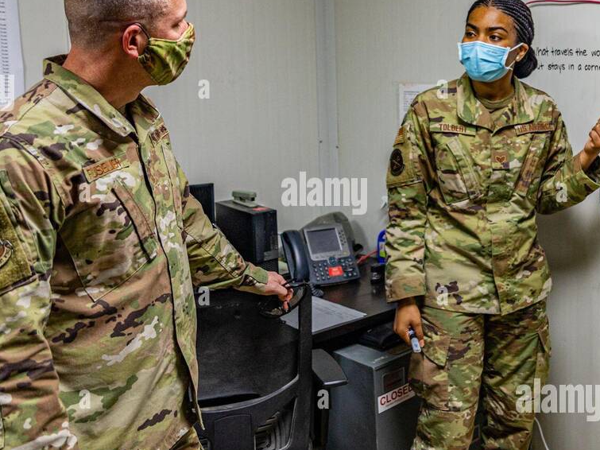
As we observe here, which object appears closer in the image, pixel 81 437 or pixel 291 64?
pixel 81 437

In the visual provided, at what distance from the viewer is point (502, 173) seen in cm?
214

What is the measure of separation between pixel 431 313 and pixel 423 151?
1.53ft

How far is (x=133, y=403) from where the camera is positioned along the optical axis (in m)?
1.37

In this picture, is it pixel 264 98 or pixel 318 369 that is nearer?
pixel 318 369

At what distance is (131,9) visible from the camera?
1.34 metres

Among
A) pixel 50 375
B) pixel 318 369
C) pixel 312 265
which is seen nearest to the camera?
pixel 50 375

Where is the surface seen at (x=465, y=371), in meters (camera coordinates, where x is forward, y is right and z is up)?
(2.19, 0.47, -0.42)

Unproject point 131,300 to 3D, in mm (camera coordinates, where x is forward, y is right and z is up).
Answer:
(1354, -291, -132)

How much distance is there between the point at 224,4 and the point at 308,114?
579 mm

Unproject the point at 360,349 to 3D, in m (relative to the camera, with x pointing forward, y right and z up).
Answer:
(2.45, 0.19, -0.39)

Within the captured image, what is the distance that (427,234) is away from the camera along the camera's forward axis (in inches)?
88.5

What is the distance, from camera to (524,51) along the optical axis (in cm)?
213

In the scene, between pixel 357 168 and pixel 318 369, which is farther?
pixel 357 168

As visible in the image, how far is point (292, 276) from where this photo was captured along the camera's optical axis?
110 inches

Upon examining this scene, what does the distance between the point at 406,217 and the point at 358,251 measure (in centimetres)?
80

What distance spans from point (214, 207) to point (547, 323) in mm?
1193

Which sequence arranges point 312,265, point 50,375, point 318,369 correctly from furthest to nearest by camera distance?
1. point 312,265
2. point 318,369
3. point 50,375

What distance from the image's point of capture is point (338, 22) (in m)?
3.18

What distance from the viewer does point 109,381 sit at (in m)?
1.34

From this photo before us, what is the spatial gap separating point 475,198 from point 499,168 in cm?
10

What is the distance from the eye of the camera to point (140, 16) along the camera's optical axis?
1.35m

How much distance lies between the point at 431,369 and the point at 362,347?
312 millimetres
